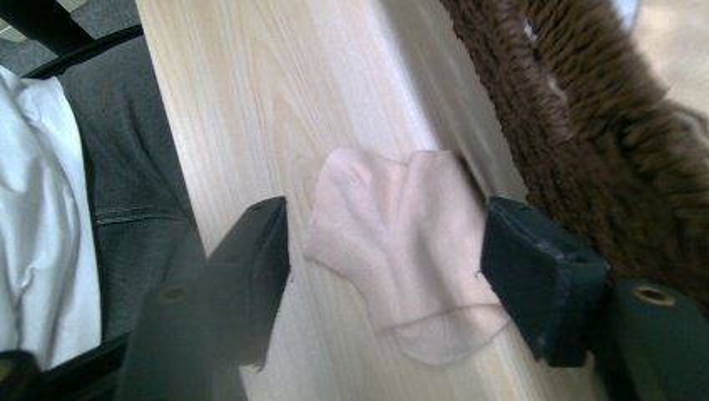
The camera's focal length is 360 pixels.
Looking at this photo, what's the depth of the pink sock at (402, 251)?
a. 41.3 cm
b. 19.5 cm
b.
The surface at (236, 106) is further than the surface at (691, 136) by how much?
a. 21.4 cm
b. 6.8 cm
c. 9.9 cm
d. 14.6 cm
d.
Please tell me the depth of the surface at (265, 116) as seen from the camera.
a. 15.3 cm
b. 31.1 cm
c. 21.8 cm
c.
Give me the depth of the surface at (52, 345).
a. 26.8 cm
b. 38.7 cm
a.
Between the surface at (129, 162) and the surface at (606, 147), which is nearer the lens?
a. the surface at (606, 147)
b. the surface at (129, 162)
a.
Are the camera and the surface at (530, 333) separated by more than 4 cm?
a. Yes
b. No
a.
